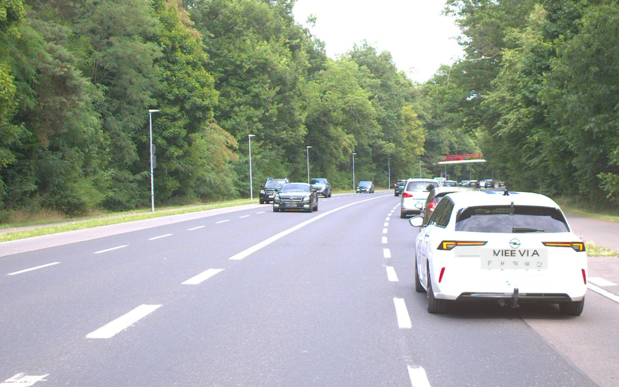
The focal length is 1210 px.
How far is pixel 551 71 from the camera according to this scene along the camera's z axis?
199 feet

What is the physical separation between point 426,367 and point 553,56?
53517 millimetres

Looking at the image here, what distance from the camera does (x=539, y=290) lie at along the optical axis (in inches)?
489

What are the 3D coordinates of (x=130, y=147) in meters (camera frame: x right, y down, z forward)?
(-10.71, -2.74, 72.48)

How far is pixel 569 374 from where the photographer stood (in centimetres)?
975

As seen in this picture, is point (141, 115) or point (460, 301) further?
point (141, 115)

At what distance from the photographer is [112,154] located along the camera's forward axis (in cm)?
6372

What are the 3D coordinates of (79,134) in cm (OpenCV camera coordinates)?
(-1147, -294, 6014)

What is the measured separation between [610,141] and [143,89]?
26.0 meters

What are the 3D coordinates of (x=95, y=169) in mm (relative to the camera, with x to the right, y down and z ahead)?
(-10610, -1188, 59866)

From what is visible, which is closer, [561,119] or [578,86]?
[578,86]

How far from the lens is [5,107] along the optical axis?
38653mm

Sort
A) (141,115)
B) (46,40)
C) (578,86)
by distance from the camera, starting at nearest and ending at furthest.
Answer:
(46,40), (578,86), (141,115)

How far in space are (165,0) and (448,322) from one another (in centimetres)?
6167

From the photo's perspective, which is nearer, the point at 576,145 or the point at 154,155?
the point at 576,145

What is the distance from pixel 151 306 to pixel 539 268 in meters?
4.84

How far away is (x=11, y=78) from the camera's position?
3718 centimetres

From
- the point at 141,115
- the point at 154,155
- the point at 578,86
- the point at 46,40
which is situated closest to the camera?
the point at 46,40

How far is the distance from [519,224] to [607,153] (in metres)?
40.8

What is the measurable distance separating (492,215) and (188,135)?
60269mm

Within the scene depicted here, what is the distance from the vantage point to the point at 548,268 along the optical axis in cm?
1259

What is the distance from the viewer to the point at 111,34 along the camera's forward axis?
6631cm

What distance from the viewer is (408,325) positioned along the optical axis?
13.0 m
